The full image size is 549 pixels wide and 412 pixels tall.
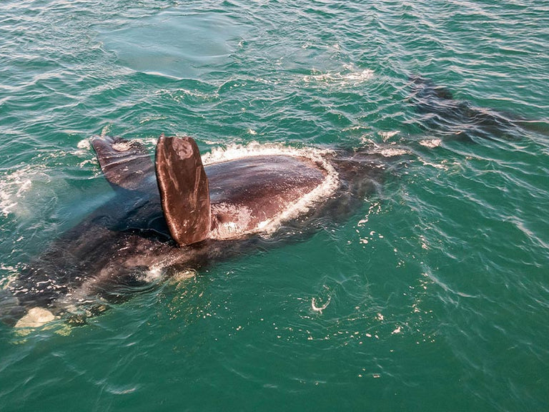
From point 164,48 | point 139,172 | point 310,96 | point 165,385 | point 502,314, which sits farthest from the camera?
point 164,48

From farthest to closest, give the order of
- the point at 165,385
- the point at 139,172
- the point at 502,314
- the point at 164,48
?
the point at 164,48 → the point at 139,172 → the point at 502,314 → the point at 165,385

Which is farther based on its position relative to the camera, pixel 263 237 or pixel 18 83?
pixel 18 83

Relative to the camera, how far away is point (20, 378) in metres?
7.81

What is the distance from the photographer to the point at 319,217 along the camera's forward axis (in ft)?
38.7

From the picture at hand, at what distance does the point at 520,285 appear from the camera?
1057cm

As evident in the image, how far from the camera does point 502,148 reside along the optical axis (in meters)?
15.2

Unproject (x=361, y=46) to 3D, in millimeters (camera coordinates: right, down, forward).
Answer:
(3768, -6978, 21586)

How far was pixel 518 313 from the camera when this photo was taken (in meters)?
9.92

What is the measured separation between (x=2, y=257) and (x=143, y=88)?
31.0 feet

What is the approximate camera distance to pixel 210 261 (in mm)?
10172

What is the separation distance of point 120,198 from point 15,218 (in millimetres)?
2765

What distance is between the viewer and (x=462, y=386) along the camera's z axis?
840cm

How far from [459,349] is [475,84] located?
12684mm

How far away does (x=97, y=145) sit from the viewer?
1379cm

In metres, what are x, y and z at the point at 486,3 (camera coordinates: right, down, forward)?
(10.74, -10.35, 25.75)

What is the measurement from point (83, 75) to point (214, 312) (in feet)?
43.0

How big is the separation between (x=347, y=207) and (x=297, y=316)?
379 centimetres

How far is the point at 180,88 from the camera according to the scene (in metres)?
17.6

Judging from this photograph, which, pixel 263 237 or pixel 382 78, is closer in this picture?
pixel 263 237

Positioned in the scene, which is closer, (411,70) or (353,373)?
(353,373)

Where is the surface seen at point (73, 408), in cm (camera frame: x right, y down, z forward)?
(-322, 326, 746)

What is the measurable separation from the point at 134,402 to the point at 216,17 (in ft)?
70.5
